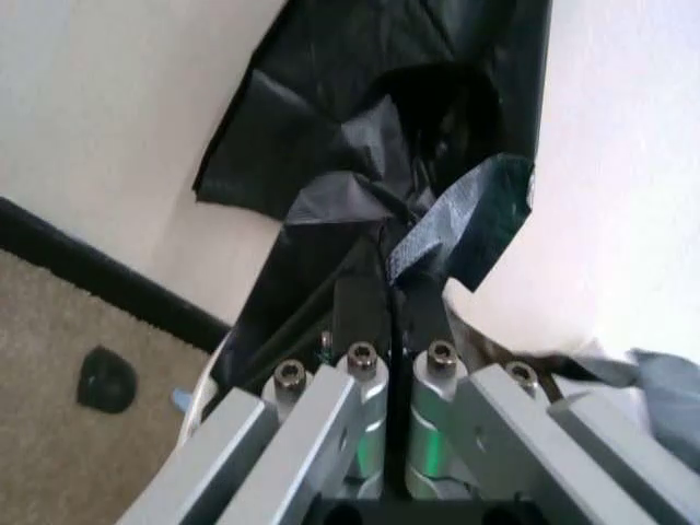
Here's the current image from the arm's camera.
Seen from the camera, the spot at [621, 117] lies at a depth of 47 centimeters.
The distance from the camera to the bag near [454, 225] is 14 centimeters.
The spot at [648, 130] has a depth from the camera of 49 centimeters.
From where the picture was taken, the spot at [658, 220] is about 58 centimeters away.
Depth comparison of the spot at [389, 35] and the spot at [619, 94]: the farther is the spot at [619, 94].
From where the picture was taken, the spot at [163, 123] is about 36 centimeters away.
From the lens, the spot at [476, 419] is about 8 centimeters away.
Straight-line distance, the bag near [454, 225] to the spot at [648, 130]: 52 centimeters.
